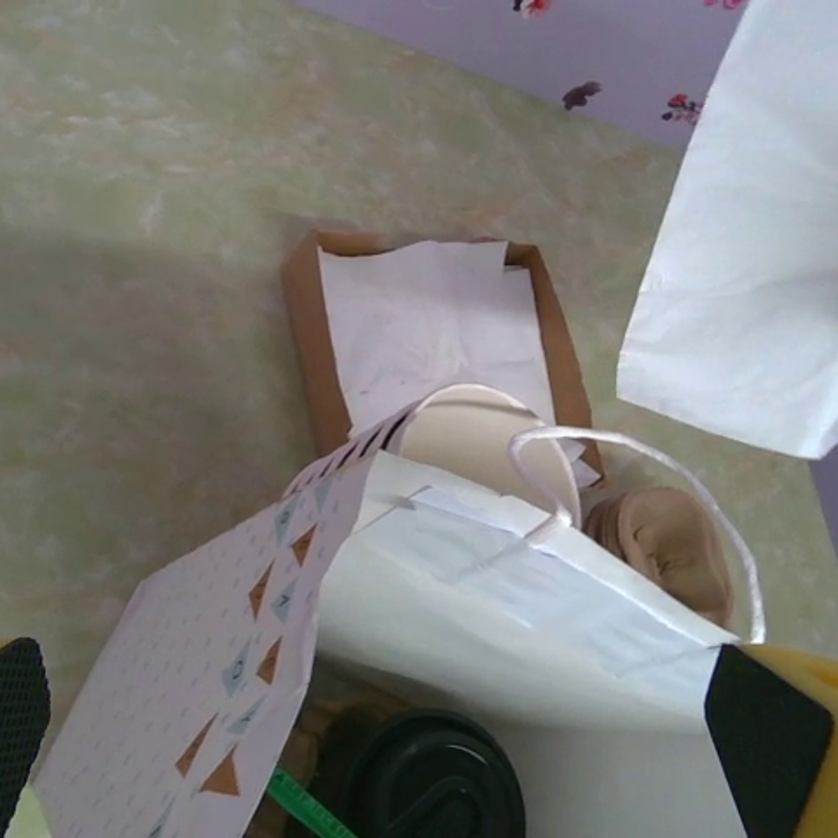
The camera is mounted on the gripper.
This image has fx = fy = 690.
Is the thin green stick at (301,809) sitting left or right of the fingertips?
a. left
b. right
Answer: a
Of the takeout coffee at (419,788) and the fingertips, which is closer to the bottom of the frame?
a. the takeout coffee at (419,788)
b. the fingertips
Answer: a
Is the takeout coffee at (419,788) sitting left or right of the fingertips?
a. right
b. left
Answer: a
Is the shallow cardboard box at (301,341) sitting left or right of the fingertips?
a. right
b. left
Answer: b
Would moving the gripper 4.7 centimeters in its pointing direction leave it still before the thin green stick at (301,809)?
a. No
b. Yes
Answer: b
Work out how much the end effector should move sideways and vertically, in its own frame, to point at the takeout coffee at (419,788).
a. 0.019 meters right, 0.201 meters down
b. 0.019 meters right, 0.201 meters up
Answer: a
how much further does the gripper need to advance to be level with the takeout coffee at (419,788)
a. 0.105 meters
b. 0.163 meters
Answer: a
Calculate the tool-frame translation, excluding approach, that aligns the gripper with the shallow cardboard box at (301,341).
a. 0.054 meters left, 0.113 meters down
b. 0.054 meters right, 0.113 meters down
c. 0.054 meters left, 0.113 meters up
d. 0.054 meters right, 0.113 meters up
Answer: a
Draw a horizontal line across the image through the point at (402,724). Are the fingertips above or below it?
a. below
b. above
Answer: b
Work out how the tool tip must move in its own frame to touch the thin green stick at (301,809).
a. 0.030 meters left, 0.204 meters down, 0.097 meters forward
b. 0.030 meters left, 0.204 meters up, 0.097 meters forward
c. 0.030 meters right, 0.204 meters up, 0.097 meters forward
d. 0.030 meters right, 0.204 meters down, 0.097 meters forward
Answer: a
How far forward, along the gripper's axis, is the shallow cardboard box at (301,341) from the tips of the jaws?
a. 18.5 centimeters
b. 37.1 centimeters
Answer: b
